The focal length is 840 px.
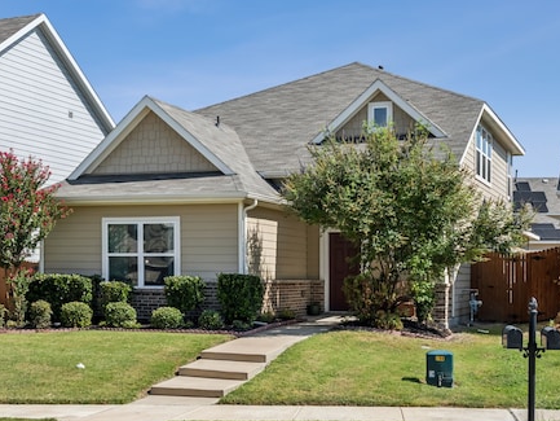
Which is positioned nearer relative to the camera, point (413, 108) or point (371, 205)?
point (371, 205)

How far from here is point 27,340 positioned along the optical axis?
16519mm

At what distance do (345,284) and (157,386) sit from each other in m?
6.74

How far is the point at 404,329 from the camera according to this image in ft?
59.1

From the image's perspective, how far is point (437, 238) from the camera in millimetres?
17796

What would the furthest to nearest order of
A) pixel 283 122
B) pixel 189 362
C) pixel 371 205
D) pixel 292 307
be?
pixel 283 122 > pixel 292 307 > pixel 371 205 > pixel 189 362

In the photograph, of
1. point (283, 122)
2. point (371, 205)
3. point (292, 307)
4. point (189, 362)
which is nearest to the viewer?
point (189, 362)

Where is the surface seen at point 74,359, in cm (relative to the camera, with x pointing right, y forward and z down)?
(-360, 1449, 260)

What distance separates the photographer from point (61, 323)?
19.1m

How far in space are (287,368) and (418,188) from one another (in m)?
5.68

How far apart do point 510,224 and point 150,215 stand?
27.3 feet

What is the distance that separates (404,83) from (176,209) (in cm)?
923

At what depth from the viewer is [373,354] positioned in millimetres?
14757

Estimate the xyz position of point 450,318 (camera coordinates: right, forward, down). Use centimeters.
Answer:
(426, 2097, 268)

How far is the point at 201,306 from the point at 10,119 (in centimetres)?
1060

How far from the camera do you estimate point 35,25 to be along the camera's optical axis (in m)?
27.0

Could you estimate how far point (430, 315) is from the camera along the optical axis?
19128 mm

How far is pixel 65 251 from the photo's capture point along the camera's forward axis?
68.8 ft

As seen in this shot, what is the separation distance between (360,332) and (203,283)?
4252 mm

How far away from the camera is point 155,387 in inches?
514

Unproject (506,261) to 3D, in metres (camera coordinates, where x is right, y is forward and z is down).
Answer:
(6.33, 23.58, 1.42)

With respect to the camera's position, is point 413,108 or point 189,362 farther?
point 413,108
